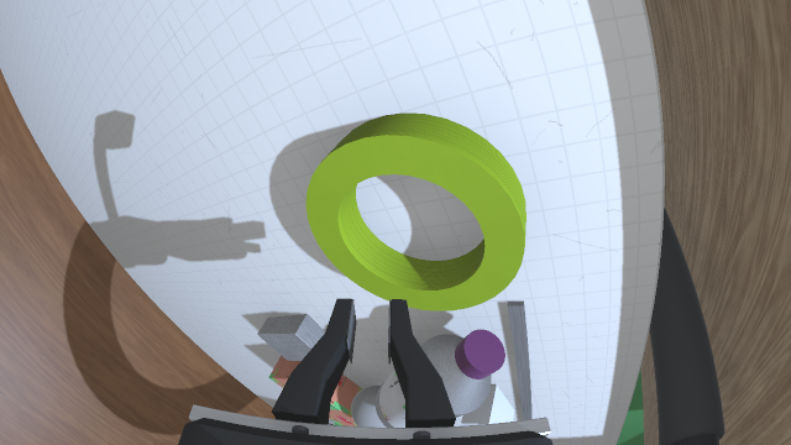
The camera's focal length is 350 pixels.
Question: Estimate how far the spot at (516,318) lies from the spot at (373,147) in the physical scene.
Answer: about 0.149 m

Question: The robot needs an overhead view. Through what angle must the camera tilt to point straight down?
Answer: about 44 degrees

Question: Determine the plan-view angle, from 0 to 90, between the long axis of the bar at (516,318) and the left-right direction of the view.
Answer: about 70 degrees

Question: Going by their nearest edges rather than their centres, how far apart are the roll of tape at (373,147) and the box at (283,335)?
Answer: about 0.121 m

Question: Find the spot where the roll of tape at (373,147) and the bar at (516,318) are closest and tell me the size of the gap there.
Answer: about 0.029 m

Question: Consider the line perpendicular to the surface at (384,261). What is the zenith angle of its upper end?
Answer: about 90 degrees

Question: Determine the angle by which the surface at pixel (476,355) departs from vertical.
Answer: about 0 degrees

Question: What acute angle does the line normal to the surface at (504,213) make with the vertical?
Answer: about 0 degrees

